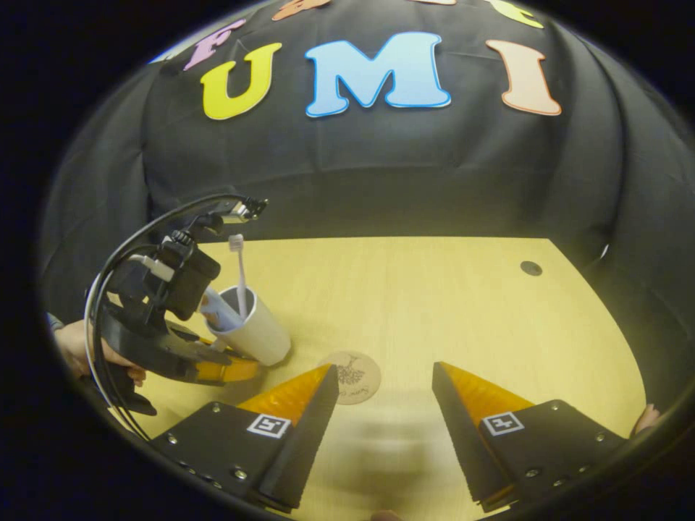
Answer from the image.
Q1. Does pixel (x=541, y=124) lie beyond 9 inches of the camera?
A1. yes

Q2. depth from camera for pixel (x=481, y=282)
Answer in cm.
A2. 38.9 centimetres.

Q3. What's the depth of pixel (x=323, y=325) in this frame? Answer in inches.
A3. That's 14.3 inches.

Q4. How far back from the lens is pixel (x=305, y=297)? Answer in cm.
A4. Depth: 42.4 centimetres.

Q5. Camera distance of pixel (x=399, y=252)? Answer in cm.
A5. I'd say 50.7 centimetres.

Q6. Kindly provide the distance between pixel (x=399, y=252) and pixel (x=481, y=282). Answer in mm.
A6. Somewhere around 193 millimetres.

